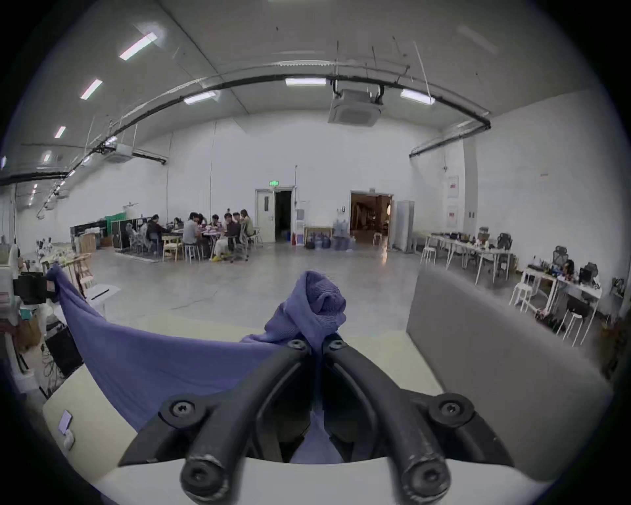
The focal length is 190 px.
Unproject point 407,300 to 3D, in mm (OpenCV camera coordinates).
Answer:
(1432, 753, 2624)

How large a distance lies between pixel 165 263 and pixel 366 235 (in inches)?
285.79

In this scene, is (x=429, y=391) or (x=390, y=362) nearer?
(x=429, y=391)

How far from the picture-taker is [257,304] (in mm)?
2424

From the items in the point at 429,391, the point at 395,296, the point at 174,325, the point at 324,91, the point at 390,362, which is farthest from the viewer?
the point at 324,91

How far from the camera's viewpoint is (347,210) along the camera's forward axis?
663.7cm

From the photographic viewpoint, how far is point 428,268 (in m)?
0.912

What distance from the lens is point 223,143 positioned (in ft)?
19.660

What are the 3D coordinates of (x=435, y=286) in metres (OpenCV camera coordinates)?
(0.609, 0.169, 0.808)

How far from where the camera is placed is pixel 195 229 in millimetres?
4079

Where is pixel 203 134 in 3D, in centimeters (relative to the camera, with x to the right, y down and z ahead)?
(-464.0, -491.2, 585.4)

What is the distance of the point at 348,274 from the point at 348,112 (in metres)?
3.305

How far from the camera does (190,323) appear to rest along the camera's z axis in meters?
1.072

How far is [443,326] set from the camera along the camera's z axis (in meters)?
0.692

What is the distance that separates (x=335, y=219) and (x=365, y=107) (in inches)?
168.25

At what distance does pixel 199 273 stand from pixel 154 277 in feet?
3.484

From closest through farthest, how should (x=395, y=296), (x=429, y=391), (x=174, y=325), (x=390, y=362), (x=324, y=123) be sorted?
(x=429, y=391), (x=390, y=362), (x=174, y=325), (x=395, y=296), (x=324, y=123)

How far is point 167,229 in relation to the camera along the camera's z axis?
4.408 meters

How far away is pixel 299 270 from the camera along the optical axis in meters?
4.061

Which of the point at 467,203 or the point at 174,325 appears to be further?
the point at 467,203

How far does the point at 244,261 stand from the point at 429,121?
27.202ft

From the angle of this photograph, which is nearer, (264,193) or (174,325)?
(174,325)

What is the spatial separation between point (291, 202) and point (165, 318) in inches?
236.26
